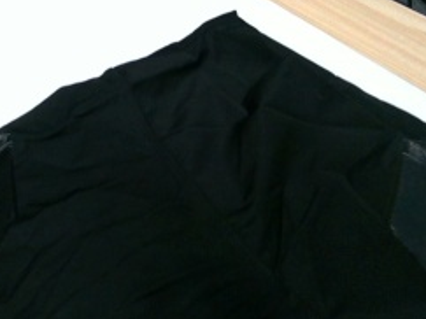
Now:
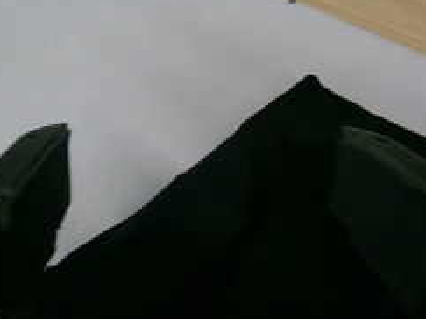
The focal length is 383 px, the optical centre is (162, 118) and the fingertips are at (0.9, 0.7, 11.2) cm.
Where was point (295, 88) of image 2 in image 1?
[220, 16]
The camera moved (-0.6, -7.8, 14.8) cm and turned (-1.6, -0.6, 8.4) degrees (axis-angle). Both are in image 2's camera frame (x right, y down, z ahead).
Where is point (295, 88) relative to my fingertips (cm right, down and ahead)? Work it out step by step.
Match in image 1: (220, 16)
Lens distortion: small
Without the rotation = (220, 16) rotated by (1.6, 0.6, -8.4) degrees = (208, -3)
Shift in y = -3 - 88 = -91 px
Pixels from centre = -3 - 118 = -121 px
Depth = (focal length × move down - pixels from centre × move ahead) / shift = (383 × (-7.8) - (-121) × 14.8) / (-91) = (-2987.4 - (-1790.8)) / (-91) = -1196.6 / (-91) = 13.1 cm
Right of the camera = (x - centre x) × depth / focal length = (295 - 162) × 13.1 / 383 = 4.5 cm
Down from the camera = (y - centre y) × depth / focal length = (88 - 118) × 13.1 / 383 = -1.0 cm
From the fingertips = (right, down, depth) - fingertips = (4.5, -1.0, 13.1) - (0.9, 0.7, 11.2) = (3.6, -1.7, 1.9) cm
If I closed now, would that point be between the fingertips? no
